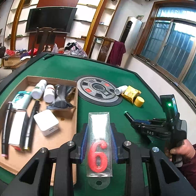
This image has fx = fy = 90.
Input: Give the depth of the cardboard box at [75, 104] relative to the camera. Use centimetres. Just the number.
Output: 24
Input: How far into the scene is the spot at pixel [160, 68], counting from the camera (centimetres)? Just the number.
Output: 128
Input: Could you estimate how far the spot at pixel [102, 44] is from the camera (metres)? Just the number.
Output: 1.23
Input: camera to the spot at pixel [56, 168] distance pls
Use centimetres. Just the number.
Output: 4
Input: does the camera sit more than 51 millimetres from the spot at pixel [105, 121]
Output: yep
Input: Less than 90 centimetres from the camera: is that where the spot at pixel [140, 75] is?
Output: nope
